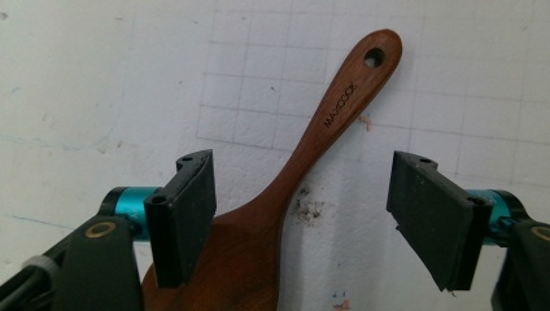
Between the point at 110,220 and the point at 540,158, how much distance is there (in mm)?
177

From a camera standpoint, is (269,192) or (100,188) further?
(100,188)

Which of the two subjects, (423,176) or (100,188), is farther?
(100,188)

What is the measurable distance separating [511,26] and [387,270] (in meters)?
0.136

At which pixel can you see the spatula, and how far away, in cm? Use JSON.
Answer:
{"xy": [305, 149], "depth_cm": 14.3}

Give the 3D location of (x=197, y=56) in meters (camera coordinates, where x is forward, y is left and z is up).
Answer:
(0.173, 0.048, 0.061)

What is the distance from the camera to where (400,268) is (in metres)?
0.142

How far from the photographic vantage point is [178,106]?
17.4 centimetres

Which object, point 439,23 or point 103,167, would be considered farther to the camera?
point 103,167

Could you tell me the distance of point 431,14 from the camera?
145 millimetres

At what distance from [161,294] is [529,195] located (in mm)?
189

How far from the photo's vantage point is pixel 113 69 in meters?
0.185

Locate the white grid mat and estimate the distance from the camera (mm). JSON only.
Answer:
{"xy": [97, 78], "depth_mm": 188}

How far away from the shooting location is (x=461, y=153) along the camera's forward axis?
139mm

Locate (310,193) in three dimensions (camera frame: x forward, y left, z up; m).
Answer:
(0.154, -0.019, -0.021)

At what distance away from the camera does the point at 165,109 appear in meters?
0.175

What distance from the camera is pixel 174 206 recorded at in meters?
0.068

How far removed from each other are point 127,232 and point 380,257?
4.89 inches

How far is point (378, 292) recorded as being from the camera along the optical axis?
0.144 metres
